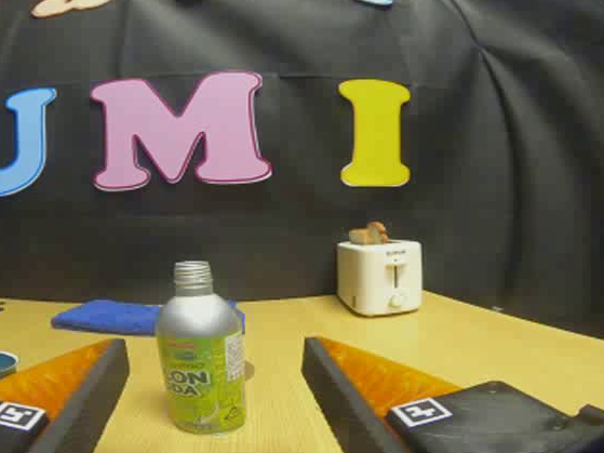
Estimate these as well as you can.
Point to the bottle.
column 199, row 351
Give a pixel on a white toaster, and its distance along the optical axis in centimeters.
column 379, row 275, 61.1 cm
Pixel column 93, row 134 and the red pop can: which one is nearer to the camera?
I can't tell, because I don't see any red pop can.
Need depth of pixel column 218, row 30 from the camera.
About 68.0 cm.
Which one is closer up, pixel column 42, row 11 or pixel column 321, row 450?
Pixel column 321, row 450.
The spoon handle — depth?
No spoon handle in view, so I can't say.
